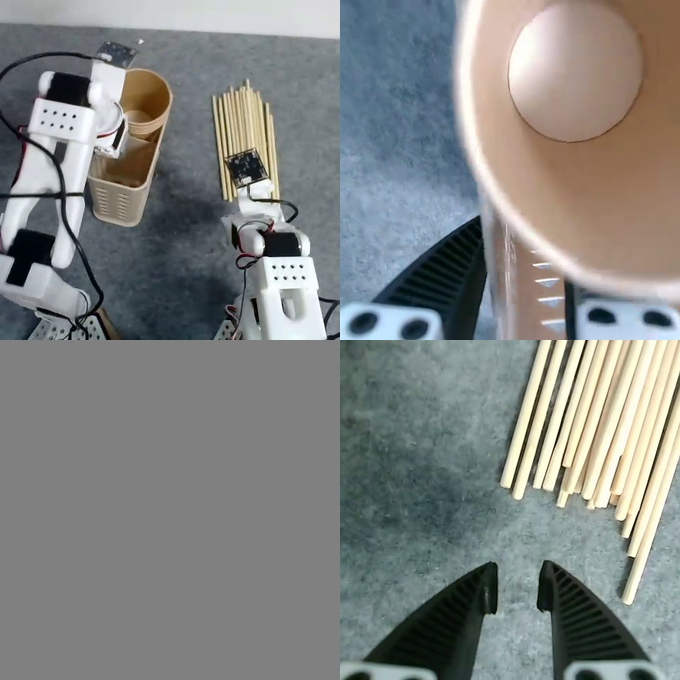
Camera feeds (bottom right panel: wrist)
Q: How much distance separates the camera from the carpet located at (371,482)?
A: Around 6.0 in.
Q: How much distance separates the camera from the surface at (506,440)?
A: Around 6.4 in.
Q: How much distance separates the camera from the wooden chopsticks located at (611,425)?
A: Around 6.4 in.
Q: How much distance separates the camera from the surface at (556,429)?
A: Around 6.3 in.
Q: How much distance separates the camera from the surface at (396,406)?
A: Around 6.2 in.
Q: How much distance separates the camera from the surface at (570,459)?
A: Around 6.3 in.
